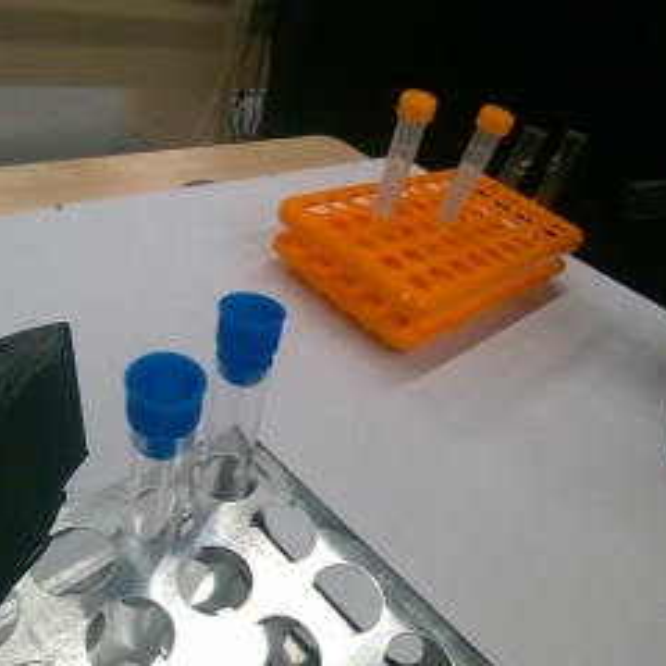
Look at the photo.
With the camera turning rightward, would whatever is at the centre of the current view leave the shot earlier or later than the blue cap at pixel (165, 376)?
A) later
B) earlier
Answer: A) later
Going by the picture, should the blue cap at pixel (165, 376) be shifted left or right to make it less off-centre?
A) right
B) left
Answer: A) right
